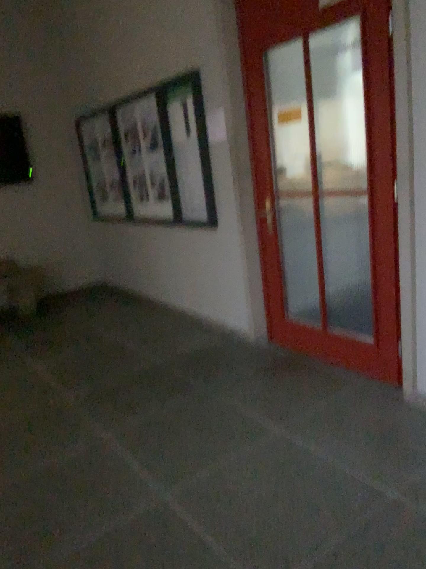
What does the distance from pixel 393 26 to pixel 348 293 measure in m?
1.40

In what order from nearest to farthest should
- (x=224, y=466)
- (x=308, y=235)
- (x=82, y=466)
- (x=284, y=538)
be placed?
(x=284, y=538) < (x=224, y=466) < (x=82, y=466) < (x=308, y=235)

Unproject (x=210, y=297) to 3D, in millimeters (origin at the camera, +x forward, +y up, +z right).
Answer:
(3979, -163, -10)

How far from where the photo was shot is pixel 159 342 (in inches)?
156

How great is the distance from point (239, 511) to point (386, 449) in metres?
0.77

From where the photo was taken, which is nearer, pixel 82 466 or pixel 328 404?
pixel 82 466

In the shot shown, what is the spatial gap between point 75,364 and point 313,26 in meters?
2.83

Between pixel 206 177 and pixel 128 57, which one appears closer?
pixel 206 177

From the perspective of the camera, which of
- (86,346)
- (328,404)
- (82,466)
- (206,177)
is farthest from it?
(86,346)

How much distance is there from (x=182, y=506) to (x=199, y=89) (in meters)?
2.71

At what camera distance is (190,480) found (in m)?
2.18

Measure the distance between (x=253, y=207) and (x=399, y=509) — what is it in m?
2.06

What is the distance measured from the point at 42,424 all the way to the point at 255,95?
8.01ft

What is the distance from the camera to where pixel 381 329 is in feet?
8.69

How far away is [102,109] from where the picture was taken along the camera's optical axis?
482cm

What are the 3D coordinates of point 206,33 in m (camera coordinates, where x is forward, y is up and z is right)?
(3.22, 1.65, -0.04)

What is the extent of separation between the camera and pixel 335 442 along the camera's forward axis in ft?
7.62

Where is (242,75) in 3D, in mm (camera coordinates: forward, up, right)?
(3086, 1310, 193)

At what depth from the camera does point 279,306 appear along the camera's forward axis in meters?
3.42

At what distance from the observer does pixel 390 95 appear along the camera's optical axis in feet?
7.56

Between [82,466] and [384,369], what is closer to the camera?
[82,466]

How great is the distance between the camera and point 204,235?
386 centimetres

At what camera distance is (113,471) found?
2318mm
